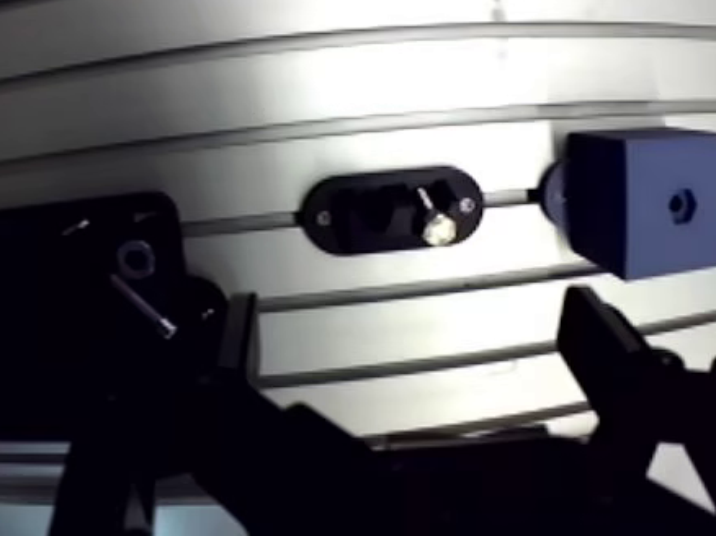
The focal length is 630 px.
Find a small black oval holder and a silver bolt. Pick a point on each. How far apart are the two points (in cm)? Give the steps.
Small black oval holder: pixel (350, 216), depth ≈ 34.0 cm
Silver bolt: pixel (437, 221), depth ≈ 30.7 cm
Offset across the image ≈ 4.1 cm
Depth offset = 34.0 - 30.7 = 3.3 cm
Distance = √(offset across the image² + depth offset²) = √(4.1² + 3.3²) = 5.3 cm
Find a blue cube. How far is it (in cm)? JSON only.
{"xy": [643, 200], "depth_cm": 28.7}
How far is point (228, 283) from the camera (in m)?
0.365
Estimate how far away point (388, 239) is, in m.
0.347
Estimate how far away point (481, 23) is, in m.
0.336
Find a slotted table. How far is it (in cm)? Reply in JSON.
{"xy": [265, 67], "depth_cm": 33.9}
